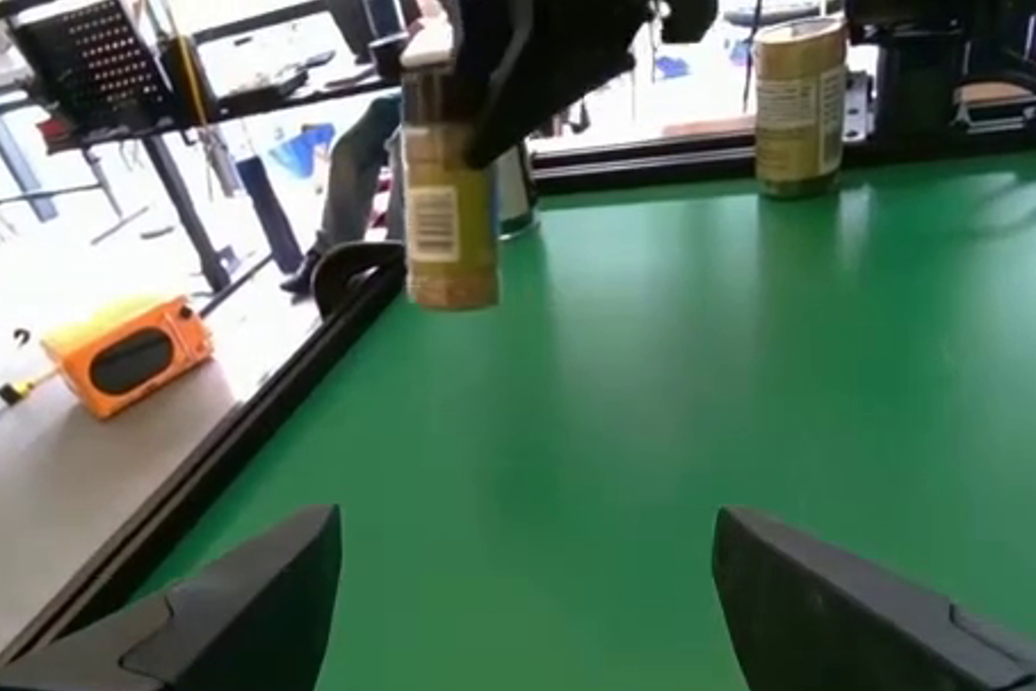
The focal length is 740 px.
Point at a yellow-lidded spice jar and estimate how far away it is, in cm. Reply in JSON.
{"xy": [804, 46], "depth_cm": 47.4}
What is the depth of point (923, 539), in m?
0.28
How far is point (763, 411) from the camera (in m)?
0.35
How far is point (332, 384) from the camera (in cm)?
48.1
